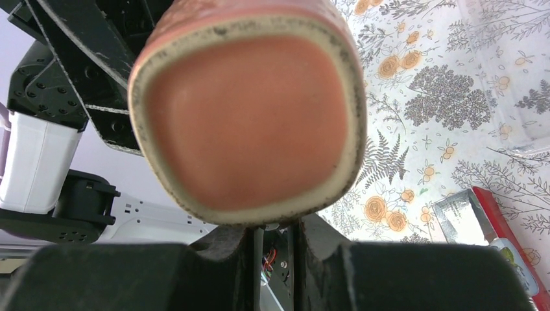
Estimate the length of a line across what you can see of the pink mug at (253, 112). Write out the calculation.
True span ≈ 6.5 cm
Edge pixels: (130, 112), (365, 112)
Span in the image = 365 - 130 = 235 px
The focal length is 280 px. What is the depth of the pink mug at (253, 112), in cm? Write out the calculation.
Depth = focal length · true span / span in the image = 280 · 6.5 / 235 = 7.7 cm
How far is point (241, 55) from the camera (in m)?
0.072
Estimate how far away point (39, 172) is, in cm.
30.9
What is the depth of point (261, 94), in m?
0.076
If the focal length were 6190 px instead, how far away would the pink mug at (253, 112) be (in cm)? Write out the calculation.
Depth = focal length · true span / span in the image = 6190 · 6.5 / 235 = 171.2 cm
